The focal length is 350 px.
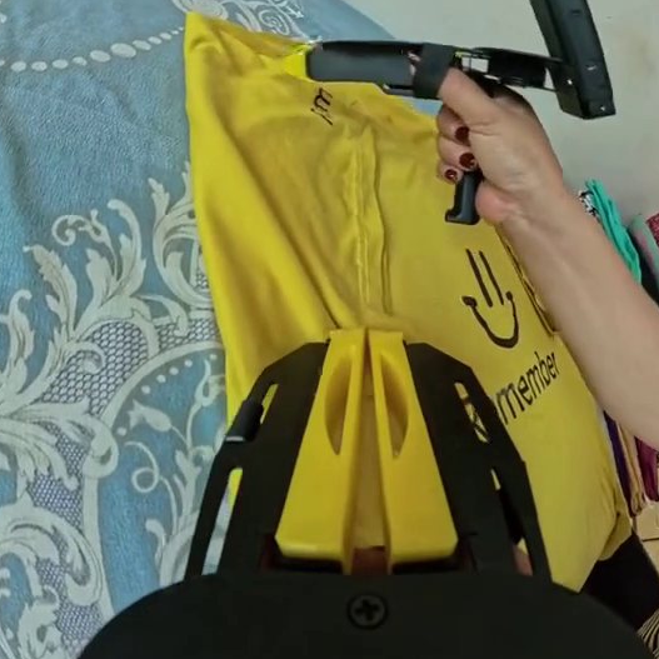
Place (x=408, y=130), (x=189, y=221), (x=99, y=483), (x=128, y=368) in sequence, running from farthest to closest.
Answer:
(x=408, y=130) → (x=189, y=221) → (x=128, y=368) → (x=99, y=483)

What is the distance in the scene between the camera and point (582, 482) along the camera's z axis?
1.707 ft

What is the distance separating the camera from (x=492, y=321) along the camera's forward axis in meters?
0.474

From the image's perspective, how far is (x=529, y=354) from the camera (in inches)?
20.80

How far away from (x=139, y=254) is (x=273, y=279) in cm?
9.3

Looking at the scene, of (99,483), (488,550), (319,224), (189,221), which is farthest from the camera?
(319,224)

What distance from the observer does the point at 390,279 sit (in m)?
0.354

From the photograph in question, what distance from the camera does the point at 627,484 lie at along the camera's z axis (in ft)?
2.305

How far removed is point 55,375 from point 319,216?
0.240m

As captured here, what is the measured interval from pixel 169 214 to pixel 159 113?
0.108m

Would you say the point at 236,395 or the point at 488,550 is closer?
the point at 488,550

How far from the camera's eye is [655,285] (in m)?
1.214

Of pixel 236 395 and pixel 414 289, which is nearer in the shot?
pixel 236 395

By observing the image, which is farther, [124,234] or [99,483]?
[124,234]

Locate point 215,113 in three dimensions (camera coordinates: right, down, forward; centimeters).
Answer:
(-10.2, -18.5, 26.5)

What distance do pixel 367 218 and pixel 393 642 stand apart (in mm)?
360

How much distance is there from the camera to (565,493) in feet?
1.512

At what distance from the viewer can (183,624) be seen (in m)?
0.043

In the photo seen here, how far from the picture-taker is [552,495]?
424 mm

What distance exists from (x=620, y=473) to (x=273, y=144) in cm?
112.1

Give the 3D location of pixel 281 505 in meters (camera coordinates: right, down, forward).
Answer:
(-0.011, 0.037, 0.068)

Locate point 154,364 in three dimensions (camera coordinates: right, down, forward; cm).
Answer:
(-10.2, 1.9, 19.2)

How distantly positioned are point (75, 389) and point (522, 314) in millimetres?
631
